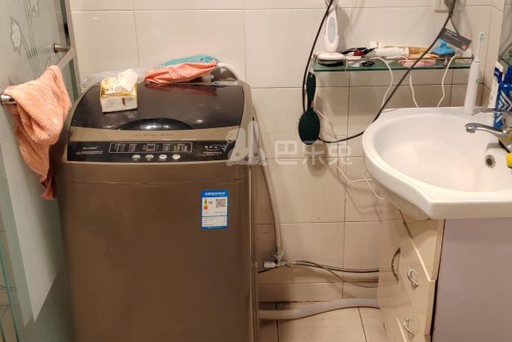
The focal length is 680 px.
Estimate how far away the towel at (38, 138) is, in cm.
174.4
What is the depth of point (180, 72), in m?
2.00
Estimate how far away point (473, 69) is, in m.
2.01
